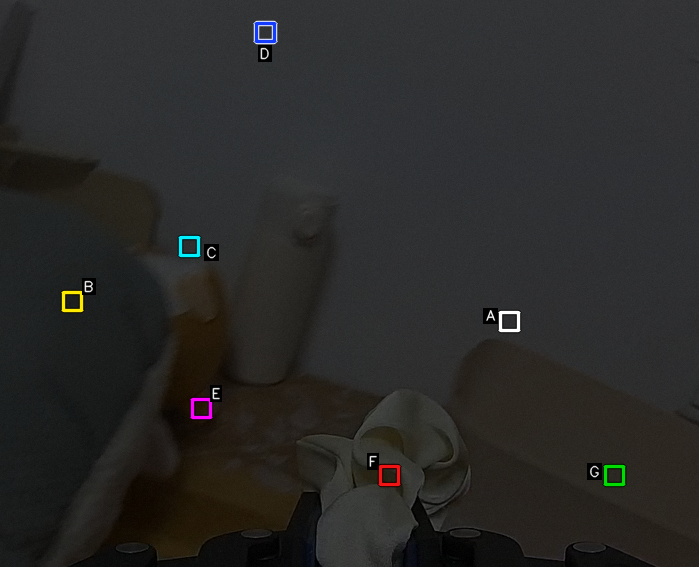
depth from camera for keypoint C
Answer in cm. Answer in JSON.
{"value_cm": 52.4}
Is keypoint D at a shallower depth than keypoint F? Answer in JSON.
{"value": false}
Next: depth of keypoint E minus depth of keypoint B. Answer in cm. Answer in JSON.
{"value_cm": 15.1}
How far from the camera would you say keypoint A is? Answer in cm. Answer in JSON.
{"value_cm": 52.9}
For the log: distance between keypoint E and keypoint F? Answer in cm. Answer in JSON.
{"value_cm": 28.0}
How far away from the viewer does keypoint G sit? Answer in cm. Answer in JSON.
{"value_cm": 42.5}
